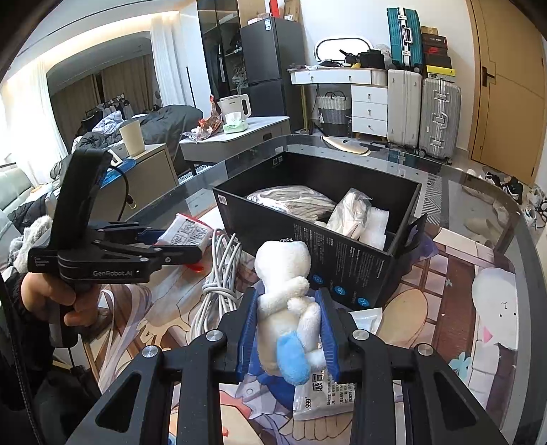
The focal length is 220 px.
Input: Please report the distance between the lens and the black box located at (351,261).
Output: about 138 mm
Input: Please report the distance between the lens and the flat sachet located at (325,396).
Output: about 107 mm
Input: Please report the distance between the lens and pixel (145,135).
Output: about 1525 mm
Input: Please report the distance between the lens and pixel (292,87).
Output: about 2046 mm
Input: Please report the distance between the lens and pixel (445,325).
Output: about 129 mm
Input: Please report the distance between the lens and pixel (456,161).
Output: about 1408 mm
